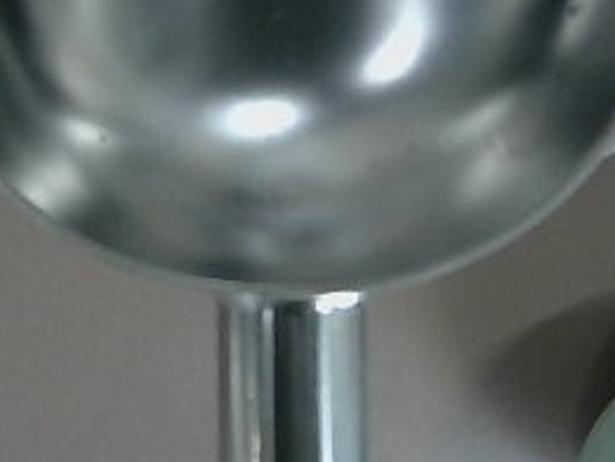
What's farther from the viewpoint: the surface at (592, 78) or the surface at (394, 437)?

surface at (394, 437)

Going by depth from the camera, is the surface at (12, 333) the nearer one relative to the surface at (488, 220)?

No

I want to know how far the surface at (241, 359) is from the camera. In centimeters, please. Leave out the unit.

11.1

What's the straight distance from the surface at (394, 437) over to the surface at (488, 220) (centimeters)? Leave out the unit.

29.1

